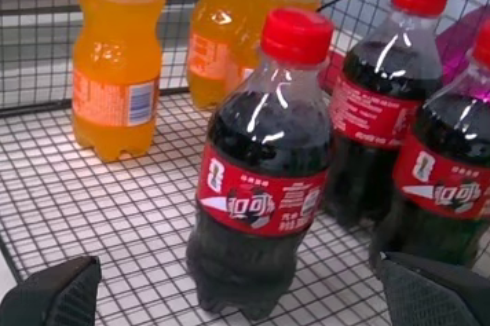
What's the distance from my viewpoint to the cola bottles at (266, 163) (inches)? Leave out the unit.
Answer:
9.7
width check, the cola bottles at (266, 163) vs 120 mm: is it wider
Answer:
no
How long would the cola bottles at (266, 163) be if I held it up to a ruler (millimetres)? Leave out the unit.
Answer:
151
